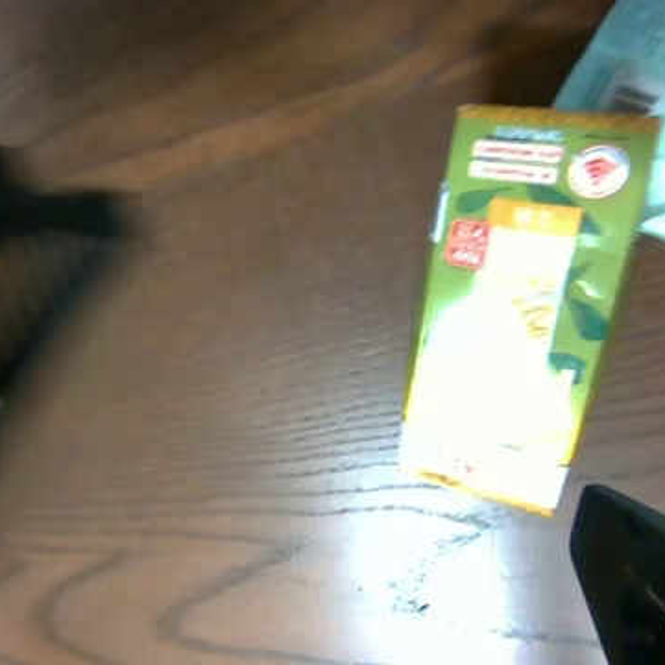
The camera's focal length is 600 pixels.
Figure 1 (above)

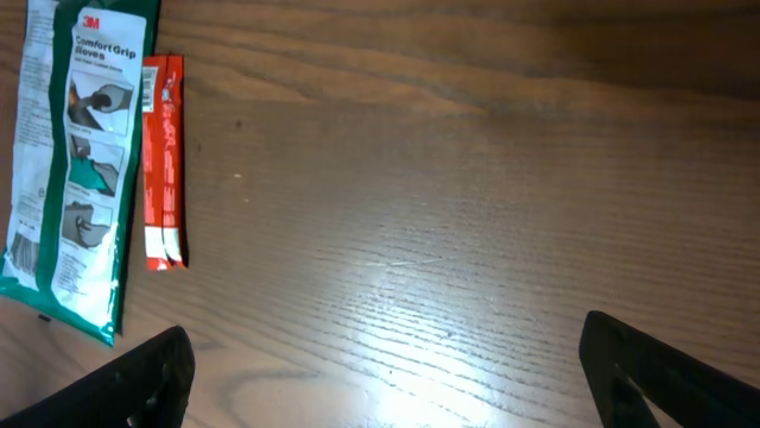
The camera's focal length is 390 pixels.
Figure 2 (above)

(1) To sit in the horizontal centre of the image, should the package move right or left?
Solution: Right.
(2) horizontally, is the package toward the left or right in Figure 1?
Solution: Right.
